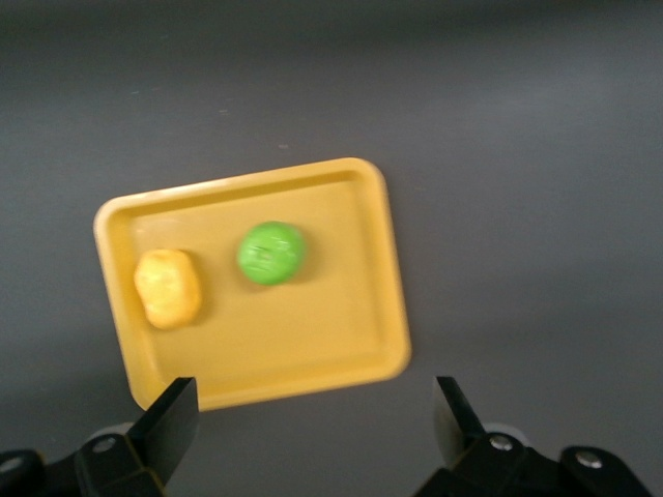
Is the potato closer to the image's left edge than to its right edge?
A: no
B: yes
B
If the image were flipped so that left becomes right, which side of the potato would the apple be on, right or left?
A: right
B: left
B
